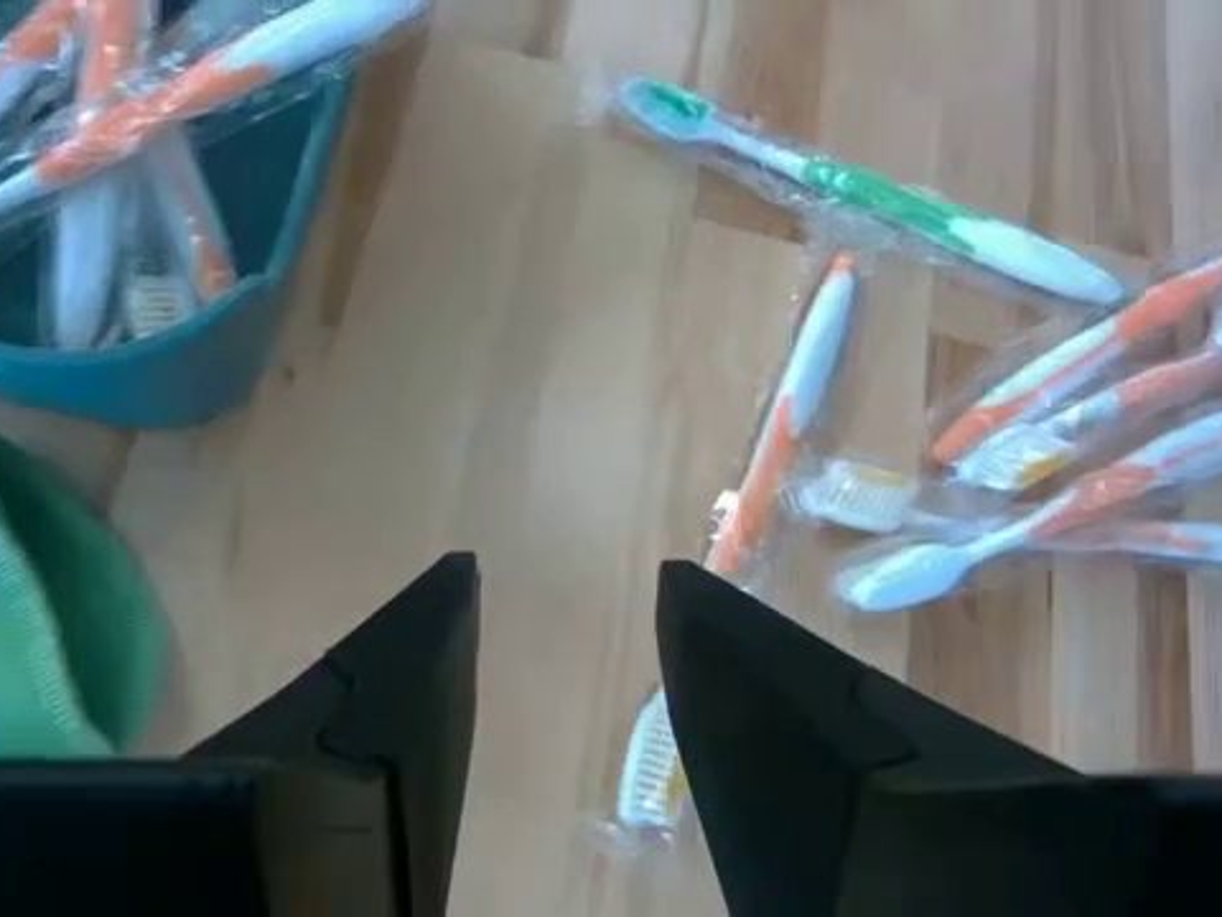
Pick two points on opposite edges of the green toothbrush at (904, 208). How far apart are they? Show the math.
True span ≈ 17.8 cm
Edges: (619, 92), (1121, 297)
Span in pixels = sqrt((1121 - 619)^2 + (297 - 92)^2) = 542 px
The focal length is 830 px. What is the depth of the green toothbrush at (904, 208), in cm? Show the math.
Distance = focal length * true span / span in pixels = 830 * 17.8 / 542 = 27.3 cm
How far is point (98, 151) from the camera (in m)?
0.196
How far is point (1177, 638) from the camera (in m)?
0.242
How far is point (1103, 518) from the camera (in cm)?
24.1
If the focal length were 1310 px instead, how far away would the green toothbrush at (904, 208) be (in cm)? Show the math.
Distance = focal length * true span / span in pixels = 1310 * 17.8 / 542 = 43.0 cm
